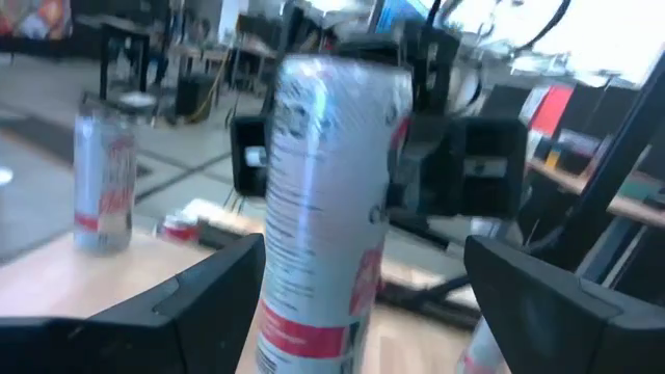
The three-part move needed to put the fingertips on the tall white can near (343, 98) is 0.7 centimeters to the left, 4.5 centimeters up and 3.5 centimeters forward.
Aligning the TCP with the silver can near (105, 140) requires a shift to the left.
